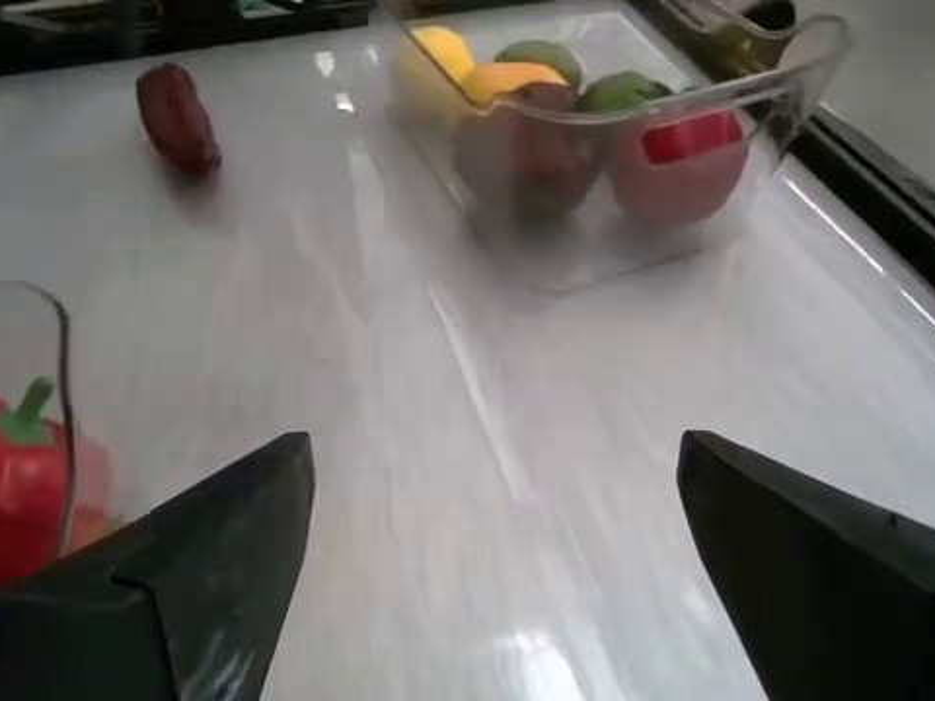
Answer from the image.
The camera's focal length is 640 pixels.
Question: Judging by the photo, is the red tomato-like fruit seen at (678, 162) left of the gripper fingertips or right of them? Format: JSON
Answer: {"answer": "right"}

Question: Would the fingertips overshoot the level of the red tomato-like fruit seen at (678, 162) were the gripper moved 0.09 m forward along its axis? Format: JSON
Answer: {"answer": false}

